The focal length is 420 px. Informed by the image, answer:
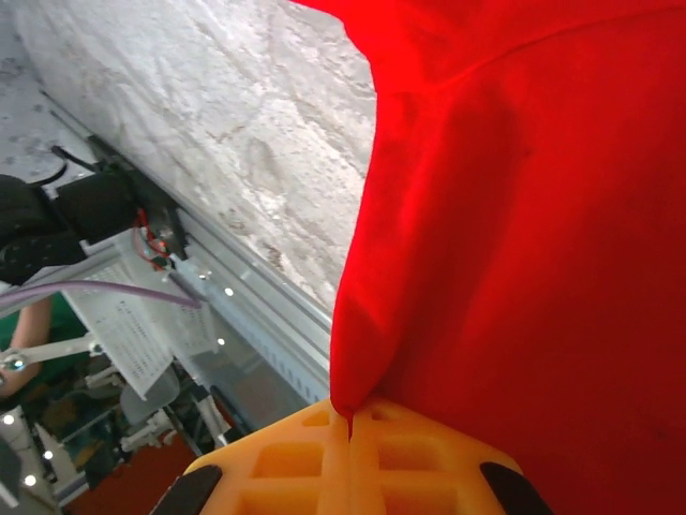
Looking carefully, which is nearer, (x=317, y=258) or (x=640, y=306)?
(x=640, y=306)

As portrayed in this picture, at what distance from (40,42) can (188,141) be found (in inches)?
12.72

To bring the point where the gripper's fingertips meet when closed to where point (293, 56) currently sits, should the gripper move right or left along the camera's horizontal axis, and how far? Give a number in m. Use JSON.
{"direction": "left", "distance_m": 0.020}

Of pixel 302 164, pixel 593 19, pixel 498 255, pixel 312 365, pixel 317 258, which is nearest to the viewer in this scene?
pixel 593 19

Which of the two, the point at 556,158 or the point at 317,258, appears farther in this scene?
the point at 317,258

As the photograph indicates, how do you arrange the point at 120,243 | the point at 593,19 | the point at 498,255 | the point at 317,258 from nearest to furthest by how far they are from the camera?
1. the point at 593,19
2. the point at 498,255
3. the point at 317,258
4. the point at 120,243

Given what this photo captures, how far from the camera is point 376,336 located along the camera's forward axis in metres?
0.10

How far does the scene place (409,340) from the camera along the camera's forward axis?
0.10 metres

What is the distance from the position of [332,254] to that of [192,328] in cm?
45.2

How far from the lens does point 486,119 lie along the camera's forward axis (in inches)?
3.70

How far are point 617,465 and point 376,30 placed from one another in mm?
128

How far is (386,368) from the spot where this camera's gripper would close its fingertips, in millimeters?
14

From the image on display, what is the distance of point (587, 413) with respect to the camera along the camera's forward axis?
10.5 cm

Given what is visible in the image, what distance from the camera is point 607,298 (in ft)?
0.31

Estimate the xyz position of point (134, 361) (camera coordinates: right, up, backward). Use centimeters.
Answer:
(-41.7, -20.5, -82.6)

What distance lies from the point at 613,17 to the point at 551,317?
2.48 inches

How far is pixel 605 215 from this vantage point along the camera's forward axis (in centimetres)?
8.9

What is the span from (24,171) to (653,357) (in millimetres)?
771

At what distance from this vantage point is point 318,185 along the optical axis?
0.584 ft

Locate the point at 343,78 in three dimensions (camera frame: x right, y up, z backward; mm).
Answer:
(0, 59, -137)

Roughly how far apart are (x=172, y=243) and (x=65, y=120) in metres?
0.31

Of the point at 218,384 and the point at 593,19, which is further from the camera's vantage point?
the point at 218,384

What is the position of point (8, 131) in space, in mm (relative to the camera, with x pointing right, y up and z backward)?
(-473, 178, -583)

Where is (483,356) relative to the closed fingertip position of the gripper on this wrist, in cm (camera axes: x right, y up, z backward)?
(3.4, 1.1, -1.2)

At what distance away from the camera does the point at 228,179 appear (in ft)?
0.81

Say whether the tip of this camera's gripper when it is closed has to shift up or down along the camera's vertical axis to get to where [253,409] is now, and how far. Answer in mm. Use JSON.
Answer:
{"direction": "down", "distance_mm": 163}

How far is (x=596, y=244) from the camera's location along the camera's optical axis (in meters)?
0.09
